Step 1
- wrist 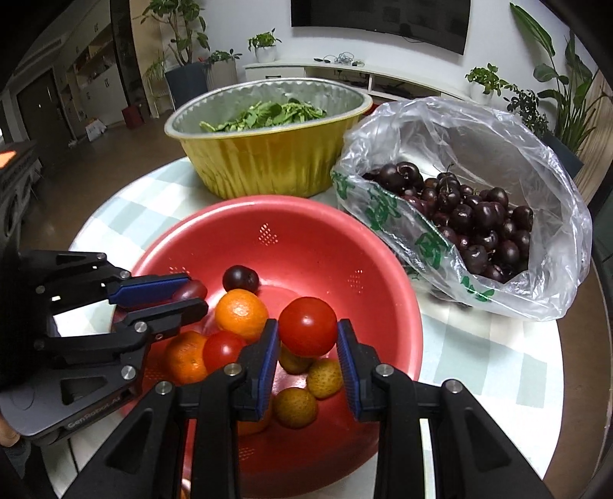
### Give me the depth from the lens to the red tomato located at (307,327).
The red tomato located at (307,327) appears at a camera distance of 11.0 cm.

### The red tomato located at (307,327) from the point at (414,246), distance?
The distance of the red tomato located at (307,327) from the point at (414,246) is about 10.6 cm.

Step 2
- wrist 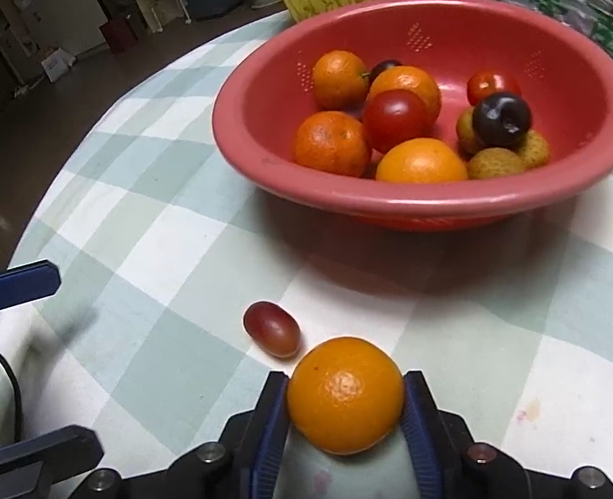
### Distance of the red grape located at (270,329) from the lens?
From where the picture was taken, the red grape located at (270,329) is about 14.0 cm away.

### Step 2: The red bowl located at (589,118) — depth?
The distance from the camera to the red bowl located at (589,118) is 12.5 cm.

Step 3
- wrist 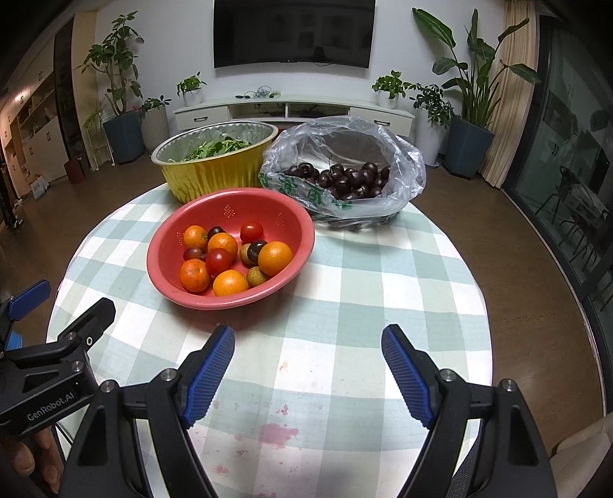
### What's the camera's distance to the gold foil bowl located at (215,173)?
The picture puts the gold foil bowl located at (215,173) at a depth of 32.5 cm.

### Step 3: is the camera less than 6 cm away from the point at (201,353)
Nope.

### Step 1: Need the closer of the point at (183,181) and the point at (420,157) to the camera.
Between the point at (183,181) and the point at (420,157), the one closer to the camera is the point at (420,157).

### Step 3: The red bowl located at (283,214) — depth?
The red bowl located at (283,214) has a depth from the camera of 30.1 cm.

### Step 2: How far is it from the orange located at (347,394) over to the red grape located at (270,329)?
The red grape located at (270,329) lies at a distance from the orange located at (347,394) of about 4.9 cm.

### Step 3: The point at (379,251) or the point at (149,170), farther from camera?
When the point at (379,251) and the point at (149,170) are compared by camera distance, the farther is the point at (149,170).

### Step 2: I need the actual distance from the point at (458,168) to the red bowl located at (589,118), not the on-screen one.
The estimated distance from the red bowl located at (589,118) to the point at (458,168) is 7.1 cm.

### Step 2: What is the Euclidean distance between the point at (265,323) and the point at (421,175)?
Taking depth into account, the point at (265,323) and the point at (421,175) are 8.2 cm apart.

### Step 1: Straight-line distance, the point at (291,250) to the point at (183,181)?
From the point at (291,250) to the point at (183,181) it is 22.4 cm.

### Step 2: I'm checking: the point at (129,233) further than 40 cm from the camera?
Nope.

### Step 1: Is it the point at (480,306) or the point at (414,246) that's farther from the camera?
Given the point at (480,306) and the point at (414,246), the farther one from the lens is the point at (414,246).

